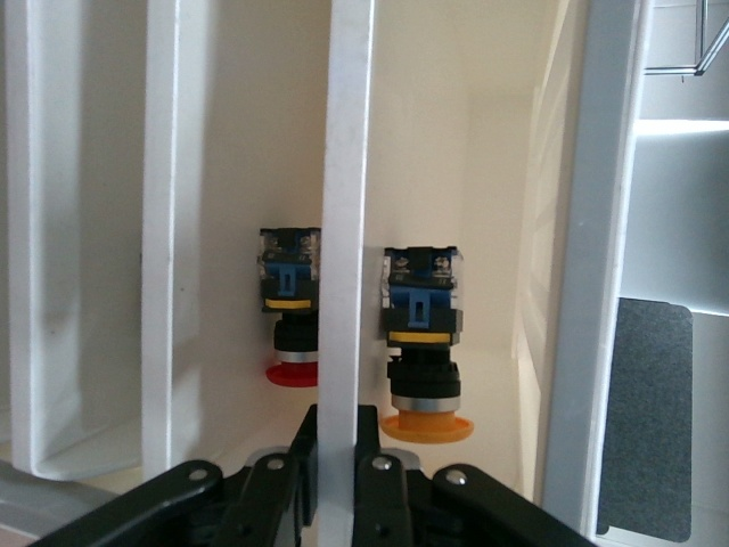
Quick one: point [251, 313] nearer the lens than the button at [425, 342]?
No.

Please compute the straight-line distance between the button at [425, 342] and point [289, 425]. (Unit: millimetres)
117 millimetres.

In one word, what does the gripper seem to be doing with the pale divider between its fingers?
Gripping

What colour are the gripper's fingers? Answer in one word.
Black

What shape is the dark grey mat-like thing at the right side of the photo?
It is a rectangle with rounded corners.

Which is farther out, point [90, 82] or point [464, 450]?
Point [464, 450].

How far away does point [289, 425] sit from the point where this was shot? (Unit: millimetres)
249 millimetres.

